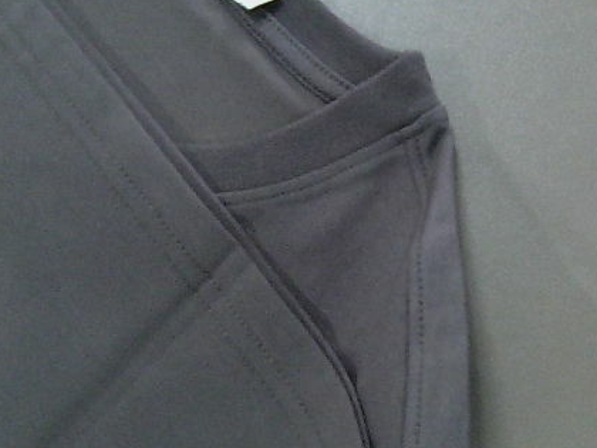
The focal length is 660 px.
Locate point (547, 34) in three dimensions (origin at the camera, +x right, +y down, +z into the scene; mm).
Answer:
(75, -57, 198)

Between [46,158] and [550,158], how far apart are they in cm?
16.2

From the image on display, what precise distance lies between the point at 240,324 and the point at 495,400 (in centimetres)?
7.9

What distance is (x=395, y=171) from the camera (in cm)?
20.1

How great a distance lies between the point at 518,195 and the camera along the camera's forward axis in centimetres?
19.3

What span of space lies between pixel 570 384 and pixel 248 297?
3.89 inches

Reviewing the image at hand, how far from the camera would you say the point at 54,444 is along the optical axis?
212mm

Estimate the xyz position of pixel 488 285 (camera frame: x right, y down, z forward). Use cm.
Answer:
(5.6, 1.8, 19.1)

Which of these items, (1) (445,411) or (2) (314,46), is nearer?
(1) (445,411)

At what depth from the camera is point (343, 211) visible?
20.3 cm

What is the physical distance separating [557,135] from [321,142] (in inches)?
2.80

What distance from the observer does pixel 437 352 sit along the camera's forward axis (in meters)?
0.185

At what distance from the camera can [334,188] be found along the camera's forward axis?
204mm

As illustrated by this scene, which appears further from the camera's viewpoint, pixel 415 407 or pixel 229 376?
pixel 229 376

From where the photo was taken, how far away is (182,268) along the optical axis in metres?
0.211

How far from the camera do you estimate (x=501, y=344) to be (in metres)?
0.187

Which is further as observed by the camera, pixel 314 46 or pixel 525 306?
pixel 314 46

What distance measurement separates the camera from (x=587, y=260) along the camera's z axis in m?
0.186

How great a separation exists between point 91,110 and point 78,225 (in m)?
0.039

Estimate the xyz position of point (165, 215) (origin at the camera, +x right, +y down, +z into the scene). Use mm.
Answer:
(-43, -3, 214)

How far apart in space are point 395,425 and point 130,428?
0.084m
